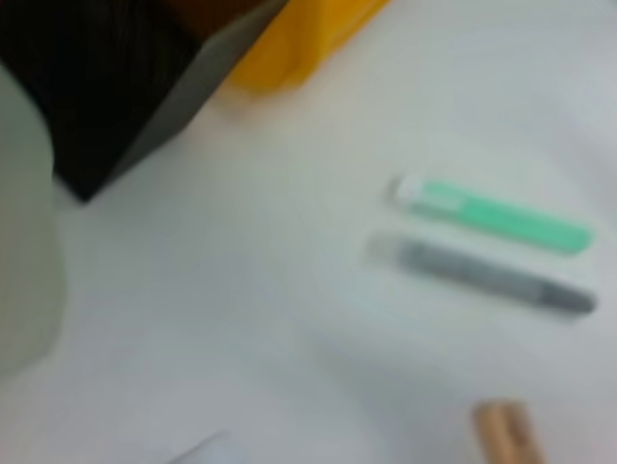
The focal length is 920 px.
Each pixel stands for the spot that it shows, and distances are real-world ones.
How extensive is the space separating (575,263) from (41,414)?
344 millimetres

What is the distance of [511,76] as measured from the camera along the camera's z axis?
0.644 m

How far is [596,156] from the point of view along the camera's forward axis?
0.645 metres

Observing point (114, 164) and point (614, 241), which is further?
point (614, 241)

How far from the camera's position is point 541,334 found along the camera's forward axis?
500 mm

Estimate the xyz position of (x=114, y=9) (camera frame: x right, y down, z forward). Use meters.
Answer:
(-0.067, -0.077, 0.315)

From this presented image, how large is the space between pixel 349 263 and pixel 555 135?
0.247 meters

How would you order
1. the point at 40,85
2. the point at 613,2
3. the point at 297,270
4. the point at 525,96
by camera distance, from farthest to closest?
1. the point at 613,2
2. the point at 525,96
3. the point at 297,270
4. the point at 40,85

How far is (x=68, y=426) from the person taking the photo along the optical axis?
1.054ft

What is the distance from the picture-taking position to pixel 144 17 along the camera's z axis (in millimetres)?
311

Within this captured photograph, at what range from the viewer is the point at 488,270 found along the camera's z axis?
0.502m

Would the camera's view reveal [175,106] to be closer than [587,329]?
Yes

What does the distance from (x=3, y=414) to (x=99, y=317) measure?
0.053 m

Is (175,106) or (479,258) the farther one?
(479,258)

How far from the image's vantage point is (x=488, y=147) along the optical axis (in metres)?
0.580

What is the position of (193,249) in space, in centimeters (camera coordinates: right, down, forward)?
(-4.9, 0.8, 39.5)

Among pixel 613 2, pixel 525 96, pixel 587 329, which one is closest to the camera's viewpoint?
pixel 587 329

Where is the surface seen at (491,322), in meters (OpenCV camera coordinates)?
(0.093, 0.046, 0.483)

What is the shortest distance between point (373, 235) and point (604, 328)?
15.3 centimetres

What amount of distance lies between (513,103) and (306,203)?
0.230 m

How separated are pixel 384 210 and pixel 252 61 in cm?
12.1

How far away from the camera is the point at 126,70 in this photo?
32.4 cm

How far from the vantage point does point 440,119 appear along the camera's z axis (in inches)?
22.36
